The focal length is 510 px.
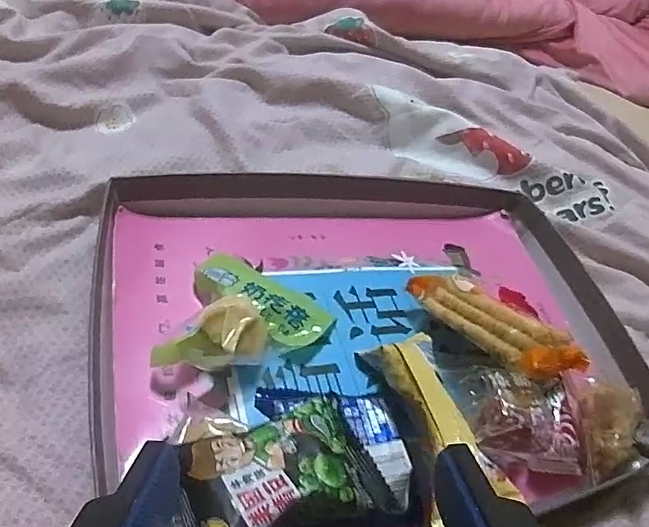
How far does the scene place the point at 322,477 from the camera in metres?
0.154

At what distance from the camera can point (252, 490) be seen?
0.491 ft

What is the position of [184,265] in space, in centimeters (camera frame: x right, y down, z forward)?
(-7.8, 0.0, 27.4)

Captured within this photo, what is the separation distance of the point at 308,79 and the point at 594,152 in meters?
0.327

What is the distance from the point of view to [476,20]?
761 mm

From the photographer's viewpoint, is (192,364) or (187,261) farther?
(187,261)

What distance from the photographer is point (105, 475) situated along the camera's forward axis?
16.2 centimetres

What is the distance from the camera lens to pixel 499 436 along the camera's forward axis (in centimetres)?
20.4

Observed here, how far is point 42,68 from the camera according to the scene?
1.128 ft

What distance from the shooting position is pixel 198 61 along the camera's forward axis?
445 mm

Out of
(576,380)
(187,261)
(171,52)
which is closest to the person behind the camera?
(576,380)

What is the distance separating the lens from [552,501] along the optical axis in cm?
19.2

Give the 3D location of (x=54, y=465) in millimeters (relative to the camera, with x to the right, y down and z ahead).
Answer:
(-112, 81, 176)

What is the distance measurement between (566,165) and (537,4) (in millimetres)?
582

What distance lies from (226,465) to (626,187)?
51.1 centimetres

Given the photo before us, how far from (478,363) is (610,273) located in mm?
200

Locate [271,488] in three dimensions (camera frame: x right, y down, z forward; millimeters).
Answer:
(-17, 72, 150)

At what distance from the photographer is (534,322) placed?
228 millimetres

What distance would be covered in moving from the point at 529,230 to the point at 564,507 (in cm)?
21.5

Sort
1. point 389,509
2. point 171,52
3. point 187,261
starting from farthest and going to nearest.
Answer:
point 171,52 > point 187,261 > point 389,509

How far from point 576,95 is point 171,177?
554 millimetres

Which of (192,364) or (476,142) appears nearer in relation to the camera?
(192,364)

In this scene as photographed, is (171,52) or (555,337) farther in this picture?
(171,52)
